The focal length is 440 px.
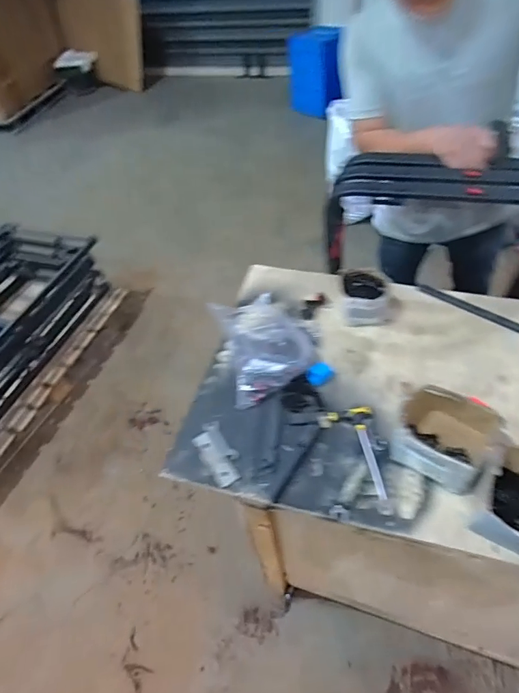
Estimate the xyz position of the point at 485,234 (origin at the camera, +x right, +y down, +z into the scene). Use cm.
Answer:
(74.8, -36.9, 145.8)

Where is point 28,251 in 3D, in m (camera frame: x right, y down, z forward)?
(-1.195, -0.493, 2.282)

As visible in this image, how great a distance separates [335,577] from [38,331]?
1.478 m

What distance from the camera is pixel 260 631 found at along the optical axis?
4.186ft

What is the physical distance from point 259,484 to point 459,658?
0.897 metres

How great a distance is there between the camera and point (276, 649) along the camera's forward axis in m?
1.244

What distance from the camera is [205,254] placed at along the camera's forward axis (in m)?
2.605

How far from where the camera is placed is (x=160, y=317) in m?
2.302

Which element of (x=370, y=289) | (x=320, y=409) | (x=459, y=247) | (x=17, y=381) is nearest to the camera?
(x=320, y=409)

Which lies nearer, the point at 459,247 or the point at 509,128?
the point at 509,128

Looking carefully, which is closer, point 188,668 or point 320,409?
point 320,409

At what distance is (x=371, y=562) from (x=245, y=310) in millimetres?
668

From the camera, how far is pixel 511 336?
3.226ft

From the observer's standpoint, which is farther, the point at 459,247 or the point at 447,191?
the point at 459,247

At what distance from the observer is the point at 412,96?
1.119 m

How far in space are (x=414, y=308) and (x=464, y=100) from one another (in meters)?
0.552

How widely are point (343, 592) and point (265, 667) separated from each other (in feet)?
1.024

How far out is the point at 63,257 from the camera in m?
2.110

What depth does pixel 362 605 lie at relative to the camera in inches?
47.90

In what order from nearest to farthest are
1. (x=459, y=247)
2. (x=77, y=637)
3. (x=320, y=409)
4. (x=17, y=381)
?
(x=320, y=409)
(x=77, y=637)
(x=459, y=247)
(x=17, y=381)

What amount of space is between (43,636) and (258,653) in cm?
65.6

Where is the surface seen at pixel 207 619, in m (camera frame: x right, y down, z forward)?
(-0.153, 0.810, 1.310)

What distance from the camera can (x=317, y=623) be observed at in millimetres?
1261
